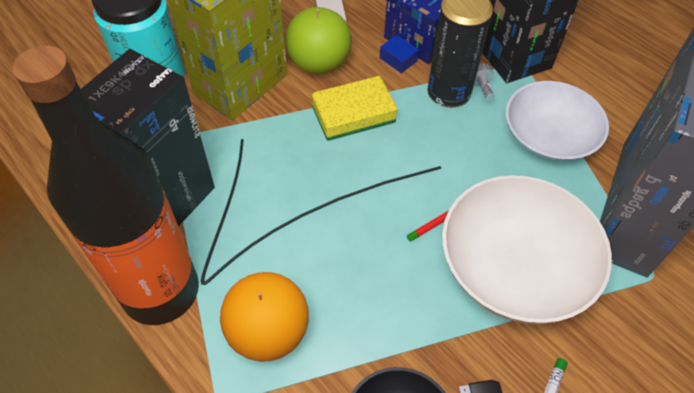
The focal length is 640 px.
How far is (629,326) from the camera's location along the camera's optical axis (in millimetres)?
608

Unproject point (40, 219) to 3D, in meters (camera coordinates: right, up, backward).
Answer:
(-0.785, -0.060, -1.633)

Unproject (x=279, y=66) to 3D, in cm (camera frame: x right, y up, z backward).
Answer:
(-8.0, 15.4, -75.9)

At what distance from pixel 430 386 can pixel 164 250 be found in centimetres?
25.5

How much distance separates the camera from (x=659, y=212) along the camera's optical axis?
1.826ft

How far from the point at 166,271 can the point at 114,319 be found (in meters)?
1.05

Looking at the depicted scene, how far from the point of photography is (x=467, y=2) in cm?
65.7

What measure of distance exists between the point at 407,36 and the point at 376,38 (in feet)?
0.16

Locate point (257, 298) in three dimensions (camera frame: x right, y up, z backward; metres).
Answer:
(-0.076, -0.086, -0.538)

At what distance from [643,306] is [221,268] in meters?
0.41

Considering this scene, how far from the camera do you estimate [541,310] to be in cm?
59.9

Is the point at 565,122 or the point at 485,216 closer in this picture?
the point at 485,216

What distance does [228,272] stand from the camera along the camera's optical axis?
0.63m

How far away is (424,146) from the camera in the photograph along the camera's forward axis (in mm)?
722

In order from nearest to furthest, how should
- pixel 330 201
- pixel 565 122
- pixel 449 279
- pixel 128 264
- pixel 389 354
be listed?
pixel 128 264 → pixel 389 354 → pixel 449 279 → pixel 330 201 → pixel 565 122

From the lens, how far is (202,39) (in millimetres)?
655

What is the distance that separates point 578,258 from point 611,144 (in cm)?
17.6

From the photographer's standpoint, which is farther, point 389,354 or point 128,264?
point 389,354

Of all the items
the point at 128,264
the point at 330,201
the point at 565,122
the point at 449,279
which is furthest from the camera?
the point at 565,122

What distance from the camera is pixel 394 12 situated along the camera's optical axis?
777 millimetres

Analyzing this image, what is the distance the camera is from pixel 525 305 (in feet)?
2.00

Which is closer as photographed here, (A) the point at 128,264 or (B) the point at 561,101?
(A) the point at 128,264

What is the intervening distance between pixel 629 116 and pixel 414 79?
0.846ft
